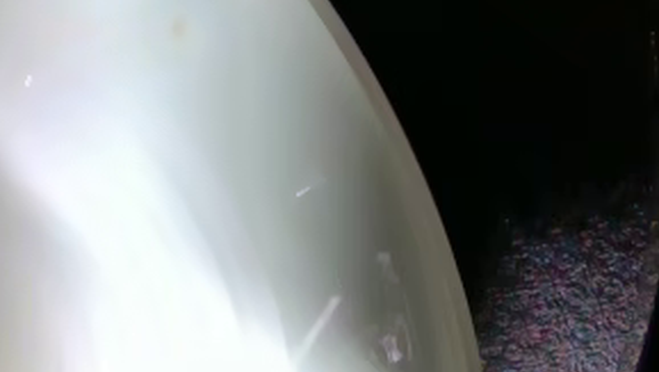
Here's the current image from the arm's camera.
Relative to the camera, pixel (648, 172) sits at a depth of 11.2 centimeters.
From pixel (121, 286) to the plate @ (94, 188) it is 1.6 centimeters.
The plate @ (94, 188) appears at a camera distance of 12.4 centimeters.
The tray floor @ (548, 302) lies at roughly 12.1 centimeters from the camera.
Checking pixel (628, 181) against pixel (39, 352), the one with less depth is pixel (628, 181).
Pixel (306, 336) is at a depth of 11.5 centimeters.
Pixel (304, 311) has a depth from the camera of 11.4 centimeters.
